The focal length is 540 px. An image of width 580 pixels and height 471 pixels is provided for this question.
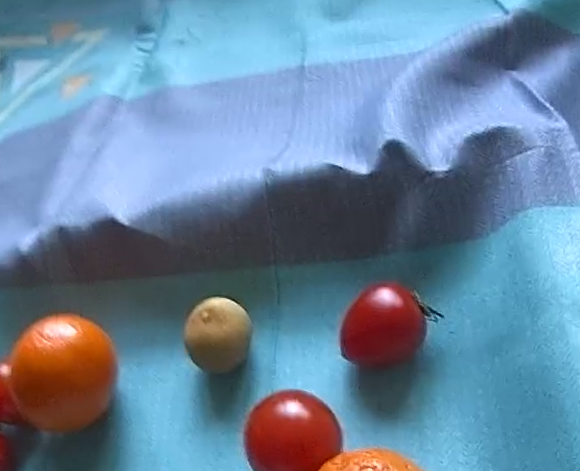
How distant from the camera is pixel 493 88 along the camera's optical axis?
242 mm

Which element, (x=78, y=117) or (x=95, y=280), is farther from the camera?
(x=78, y=117)

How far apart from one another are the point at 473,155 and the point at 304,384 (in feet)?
0.350

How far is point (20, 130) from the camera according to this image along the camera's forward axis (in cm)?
36.3

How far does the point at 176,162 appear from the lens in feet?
0.892

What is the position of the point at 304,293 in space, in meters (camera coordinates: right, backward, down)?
(0.006, -0.206, 0.022)

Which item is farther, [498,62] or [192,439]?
[498,62]

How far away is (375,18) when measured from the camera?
1.080 ft

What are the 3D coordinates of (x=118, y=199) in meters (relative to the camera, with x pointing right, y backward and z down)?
(-0.076, -0.232, -0.018)

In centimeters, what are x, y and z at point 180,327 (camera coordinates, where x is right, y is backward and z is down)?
(-4.4, -21.3, 3.6)

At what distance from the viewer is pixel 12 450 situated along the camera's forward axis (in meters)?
0.198

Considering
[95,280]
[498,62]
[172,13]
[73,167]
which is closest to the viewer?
[95,280]

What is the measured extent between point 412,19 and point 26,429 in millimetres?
314

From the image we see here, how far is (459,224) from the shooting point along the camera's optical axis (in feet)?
0.630

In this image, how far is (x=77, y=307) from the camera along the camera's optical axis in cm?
22.5

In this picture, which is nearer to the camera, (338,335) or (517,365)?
(517,365)

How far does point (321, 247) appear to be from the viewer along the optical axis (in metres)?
0.208

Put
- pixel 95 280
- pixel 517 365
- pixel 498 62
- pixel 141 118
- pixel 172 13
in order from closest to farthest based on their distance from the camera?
pixel 517 365, pixel 95 280, pixel 498 62, pixel 141 118, pixel 172 13

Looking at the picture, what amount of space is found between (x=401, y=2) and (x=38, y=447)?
1.097 ft

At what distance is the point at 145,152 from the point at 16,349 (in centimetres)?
13.8

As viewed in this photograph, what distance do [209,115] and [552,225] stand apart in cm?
19.9

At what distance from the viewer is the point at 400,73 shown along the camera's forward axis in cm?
24.6

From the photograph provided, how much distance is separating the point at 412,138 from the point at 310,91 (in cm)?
10.4
